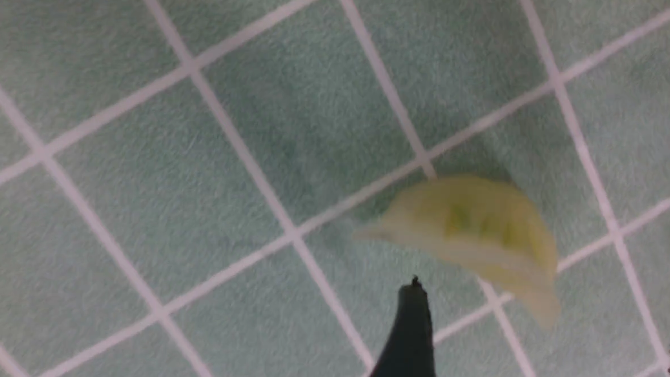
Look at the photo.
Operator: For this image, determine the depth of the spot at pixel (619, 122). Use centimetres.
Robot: 14.5 cm
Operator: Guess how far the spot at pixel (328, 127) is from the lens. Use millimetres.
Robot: 135 mm
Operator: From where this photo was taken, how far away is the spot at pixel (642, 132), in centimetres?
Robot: 14.7 cm
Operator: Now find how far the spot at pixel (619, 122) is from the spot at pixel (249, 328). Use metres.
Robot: 0.120 m
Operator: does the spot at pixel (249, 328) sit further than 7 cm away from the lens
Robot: yes
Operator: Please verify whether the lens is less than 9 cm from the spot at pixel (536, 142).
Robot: no
